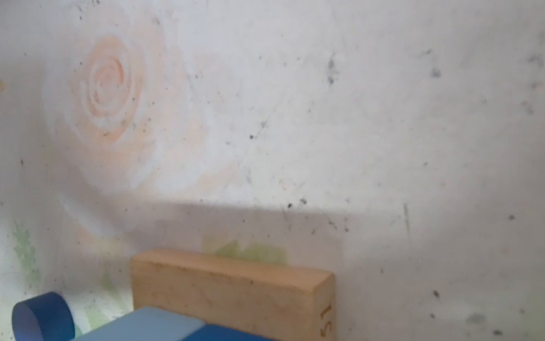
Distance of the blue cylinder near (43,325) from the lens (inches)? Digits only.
7.0
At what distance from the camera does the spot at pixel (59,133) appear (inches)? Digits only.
7.1
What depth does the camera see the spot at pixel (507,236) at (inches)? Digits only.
3.3
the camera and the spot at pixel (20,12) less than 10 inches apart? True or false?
True
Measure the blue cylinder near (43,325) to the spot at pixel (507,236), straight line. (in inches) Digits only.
7.7
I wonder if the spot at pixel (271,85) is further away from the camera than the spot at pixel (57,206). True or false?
False
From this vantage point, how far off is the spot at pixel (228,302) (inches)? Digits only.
4.4
